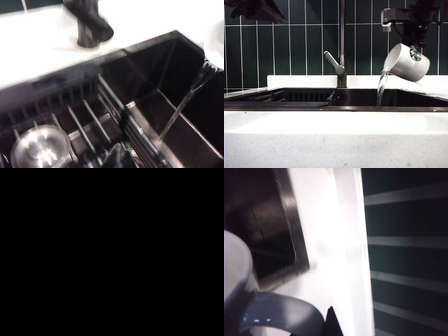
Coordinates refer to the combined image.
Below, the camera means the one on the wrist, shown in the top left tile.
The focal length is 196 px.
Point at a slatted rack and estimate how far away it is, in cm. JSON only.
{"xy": [86, 121], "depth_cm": 38.4}
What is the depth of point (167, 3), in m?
0.618
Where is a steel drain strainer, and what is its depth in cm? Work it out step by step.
Location: (40, 151)
Edge pixels: (11, 151), (70, 151)
Span in the image = 70 - 11 = 59 px
Actual span ≈ 9.0 cm
Depth = focal length * actual span / span in the image = 196 * 9.0 / 59 = 29.9 cm
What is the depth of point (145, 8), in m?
0.577
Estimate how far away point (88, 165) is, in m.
0.325
